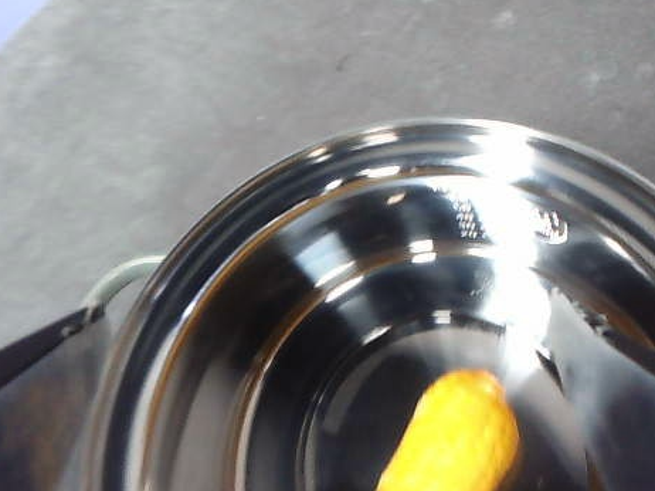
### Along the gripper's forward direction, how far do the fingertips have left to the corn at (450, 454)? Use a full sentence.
For the fingertips to be even with the corn at (450, 454), the arm must advance 7.6 cm.

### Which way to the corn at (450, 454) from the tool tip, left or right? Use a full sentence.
From the hand's current position, the corn at (450, 454) is to the right.

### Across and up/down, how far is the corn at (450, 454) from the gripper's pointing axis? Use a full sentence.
The in-plane displacement from the gripper axis to the corn at (450, 454) amounts to 4.4 cm to the right and 10.7 cm down.

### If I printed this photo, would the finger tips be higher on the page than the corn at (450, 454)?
Yes.

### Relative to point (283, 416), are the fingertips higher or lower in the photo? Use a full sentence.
In the photo, the fingertips appear higher than point (283, 416).

